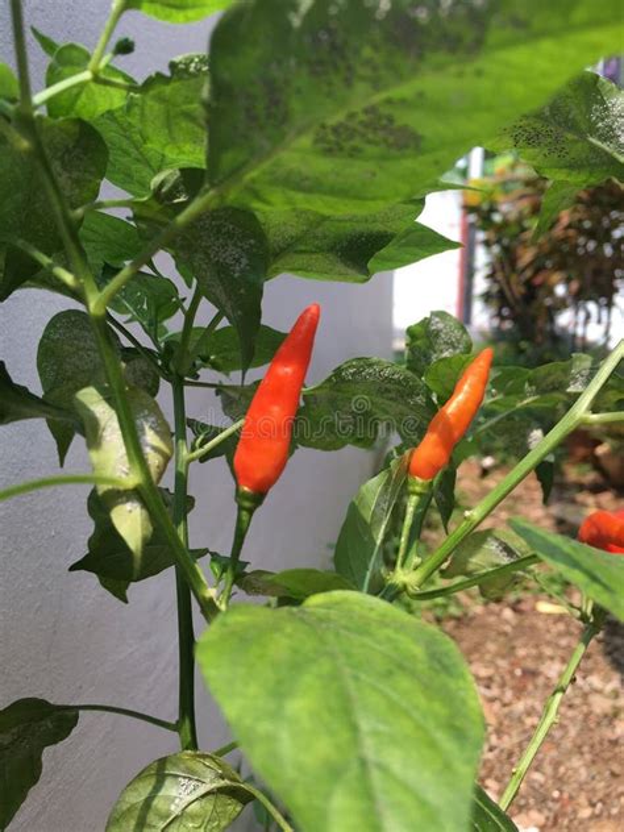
the plant stem at (181, 581) distance from viewpoint (m): 0.325
the surface at (377, 44) distance to camera (m): 0.236
the ripening chili pepper at (275, 410) depth value (m): 0.294
the surface at (564, 59) z-depth (m): 0.228
the ripening chili pepper at (275, 410) ↔ the large green leaf at (349, 242) distance (m): 0.050
shallower of the surface at (83, 341) and the surface at (11, 523): surface at (83, 341)
the large green leaf at (349, 242) z-depth (m): 0.320
